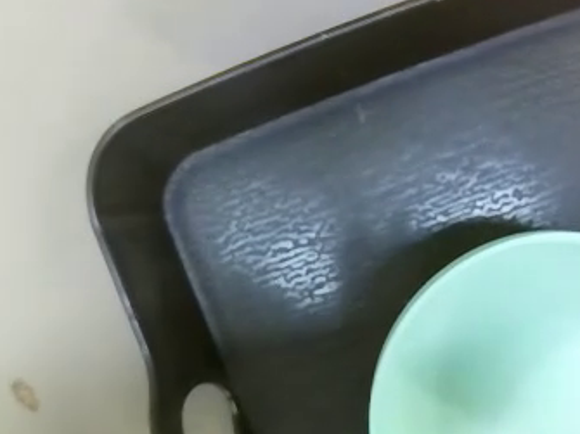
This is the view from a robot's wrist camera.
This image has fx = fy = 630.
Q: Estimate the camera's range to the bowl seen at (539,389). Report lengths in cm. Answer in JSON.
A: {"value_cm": 20.4}
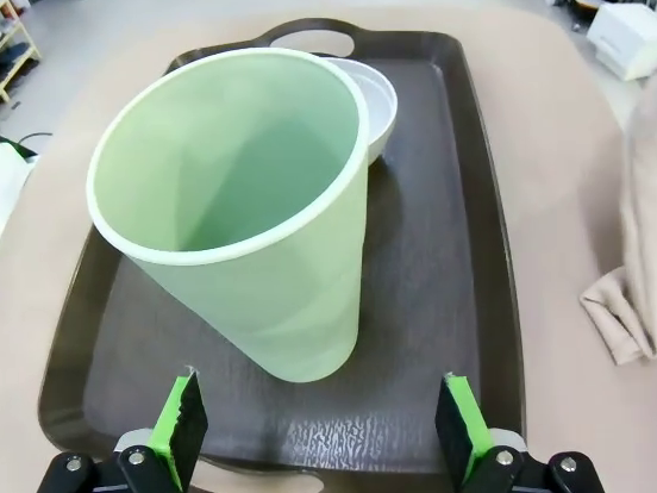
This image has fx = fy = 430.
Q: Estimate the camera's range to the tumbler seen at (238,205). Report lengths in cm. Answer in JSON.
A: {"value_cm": 15.7}
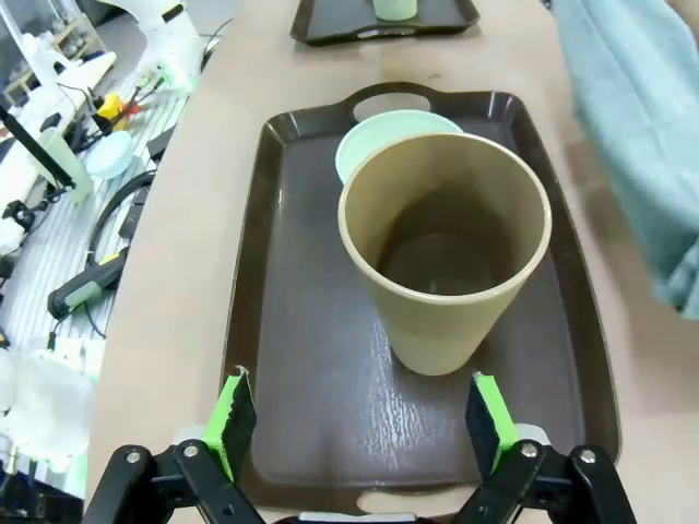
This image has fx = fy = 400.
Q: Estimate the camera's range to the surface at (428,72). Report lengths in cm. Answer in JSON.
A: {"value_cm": 45.3}
